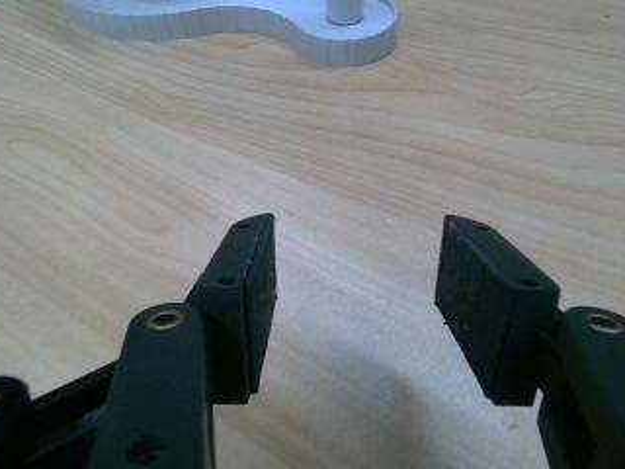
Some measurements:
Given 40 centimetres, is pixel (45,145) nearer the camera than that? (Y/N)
Y
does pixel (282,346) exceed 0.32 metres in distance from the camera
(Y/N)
N
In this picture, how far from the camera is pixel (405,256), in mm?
It's 151 millimetres away.
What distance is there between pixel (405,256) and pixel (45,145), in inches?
6.8 inches or so.
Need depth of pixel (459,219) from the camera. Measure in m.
I'd say 0.097 metres.
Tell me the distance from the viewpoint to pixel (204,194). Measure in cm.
17.5 centimetres or so.
